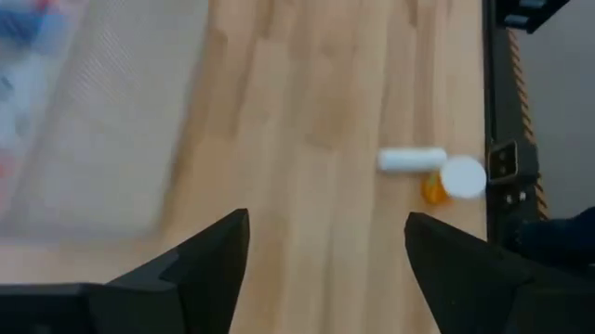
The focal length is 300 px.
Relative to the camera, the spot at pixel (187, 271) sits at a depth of 6.2 centimetres.
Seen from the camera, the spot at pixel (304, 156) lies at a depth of 37.0 centimetres.
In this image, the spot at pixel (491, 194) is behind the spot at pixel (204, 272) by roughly 29.7 centimetres.
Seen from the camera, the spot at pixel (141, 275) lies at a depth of 6.1 centimetres.
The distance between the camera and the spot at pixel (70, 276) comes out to 32.4 centimetres.
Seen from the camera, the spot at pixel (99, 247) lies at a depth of 33.3 centimetres.
